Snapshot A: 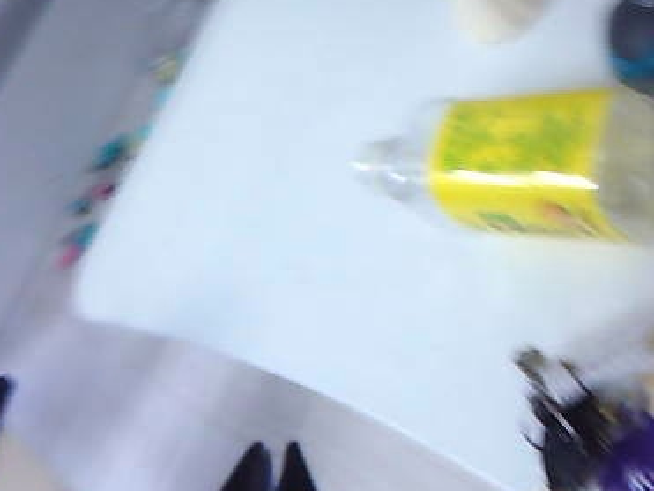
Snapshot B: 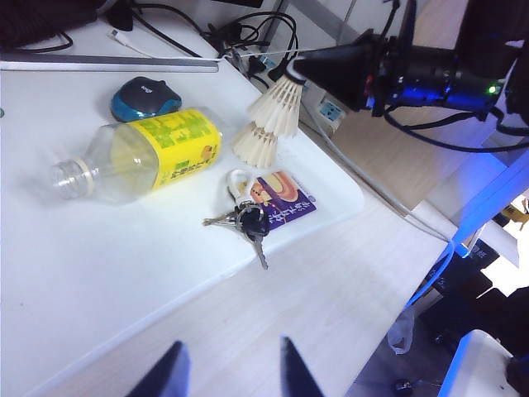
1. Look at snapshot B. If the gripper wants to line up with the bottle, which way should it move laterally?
left
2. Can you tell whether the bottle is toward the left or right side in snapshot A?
right
